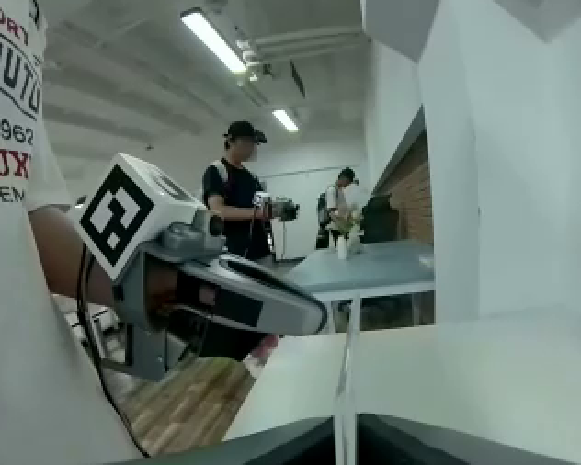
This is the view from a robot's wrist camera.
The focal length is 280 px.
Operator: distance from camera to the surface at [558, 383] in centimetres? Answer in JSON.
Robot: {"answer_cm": 21}
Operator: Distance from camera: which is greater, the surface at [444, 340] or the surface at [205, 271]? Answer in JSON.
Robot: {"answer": "surface at [444, 340]"}
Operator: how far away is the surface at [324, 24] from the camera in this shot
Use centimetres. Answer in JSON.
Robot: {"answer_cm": 242}
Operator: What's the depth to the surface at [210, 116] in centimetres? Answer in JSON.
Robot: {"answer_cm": 428}
